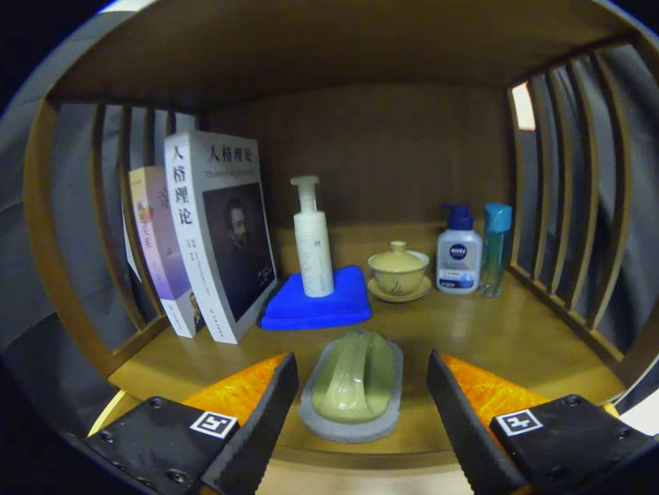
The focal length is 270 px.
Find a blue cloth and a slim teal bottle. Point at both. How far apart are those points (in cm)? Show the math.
Blue cloth: pixel (296, 312), depth ≈ 30.4 cm
Slim teal bottle: pixel (497, 210), depth ≈ 30.2 cm
Difference in the image plane ≈ 28.0 cm
Depth difference = 30.4 - 30.2 = 0.2 cm
Straight-line distance = sqrt(difference in the image plane^2 + depth difference^2) = sqrt(28.0^2 + 0.2^2) = 28.0 cm
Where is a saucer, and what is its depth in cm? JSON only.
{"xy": [376, 291], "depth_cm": 35.7}
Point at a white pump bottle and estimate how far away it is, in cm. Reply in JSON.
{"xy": [310, 219], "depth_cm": 33.2}
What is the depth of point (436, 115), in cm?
36.3
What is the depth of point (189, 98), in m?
0.271
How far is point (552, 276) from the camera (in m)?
0.288
